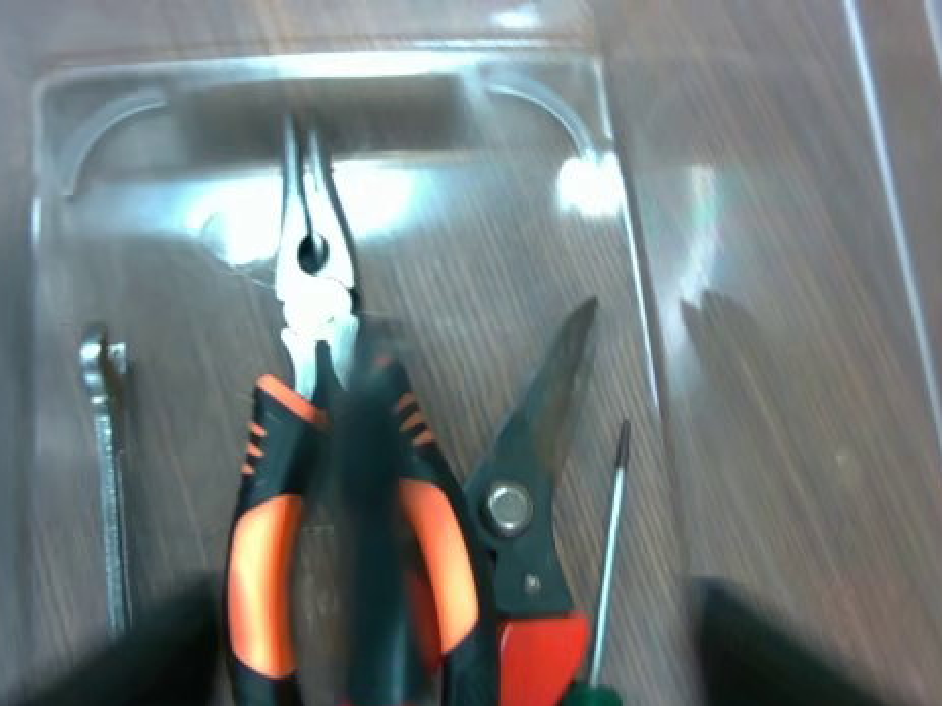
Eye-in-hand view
(1) pointing line of jaws within 5 cm of the container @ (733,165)
a: No b: Yes
Solution: a
(2) Robot self-check: advance 30 cm in gripper direction; still short of the container?
a: No b: Yes
Solution: a
